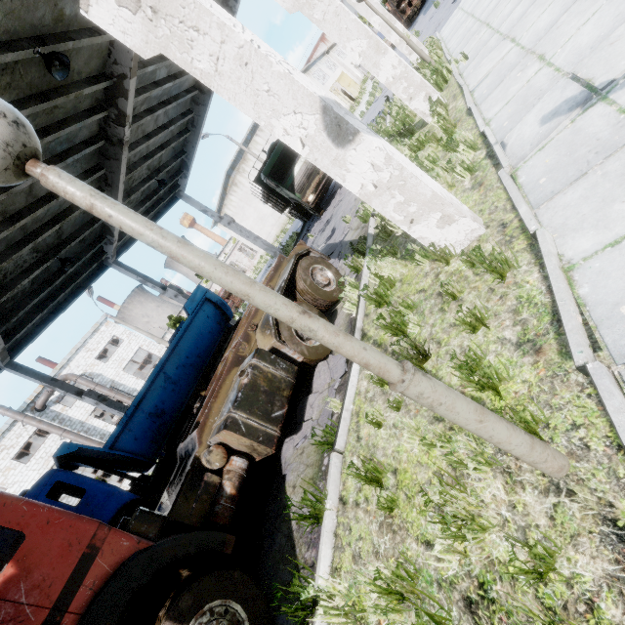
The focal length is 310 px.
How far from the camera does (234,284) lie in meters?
1.37

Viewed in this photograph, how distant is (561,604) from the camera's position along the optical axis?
1676 mm

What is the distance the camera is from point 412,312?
172 inches

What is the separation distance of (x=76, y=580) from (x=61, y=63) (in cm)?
924

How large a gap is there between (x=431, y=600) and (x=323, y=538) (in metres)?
1.39

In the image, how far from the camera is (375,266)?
6.05m

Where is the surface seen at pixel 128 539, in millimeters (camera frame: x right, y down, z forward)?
(-1890, 2332, 3209)

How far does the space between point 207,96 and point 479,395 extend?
18169mm

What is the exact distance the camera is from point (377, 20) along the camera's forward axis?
1216cm

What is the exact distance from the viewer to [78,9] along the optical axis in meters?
7.09

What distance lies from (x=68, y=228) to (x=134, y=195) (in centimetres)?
368

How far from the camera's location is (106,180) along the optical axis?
1168 centimetres

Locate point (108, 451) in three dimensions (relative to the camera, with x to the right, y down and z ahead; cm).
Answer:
(-484, 331, 743)

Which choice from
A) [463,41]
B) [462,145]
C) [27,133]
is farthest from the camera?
[463,41]

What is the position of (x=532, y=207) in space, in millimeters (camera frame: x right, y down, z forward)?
(2374, -1132, 3369)

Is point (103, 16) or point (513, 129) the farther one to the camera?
point (513, 129)

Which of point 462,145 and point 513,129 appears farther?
point 462,145

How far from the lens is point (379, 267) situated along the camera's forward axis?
19.5 ft

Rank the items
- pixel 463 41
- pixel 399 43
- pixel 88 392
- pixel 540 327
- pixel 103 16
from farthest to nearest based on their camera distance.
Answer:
pixel 399 43, pixel 88 392, pixel 463 41, pixel 103 16, pixel 540 327

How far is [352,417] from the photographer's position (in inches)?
172

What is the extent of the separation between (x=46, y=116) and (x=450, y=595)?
12089mm

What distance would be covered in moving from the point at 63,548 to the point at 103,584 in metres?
0.50

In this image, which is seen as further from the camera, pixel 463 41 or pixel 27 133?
pixel 463 41
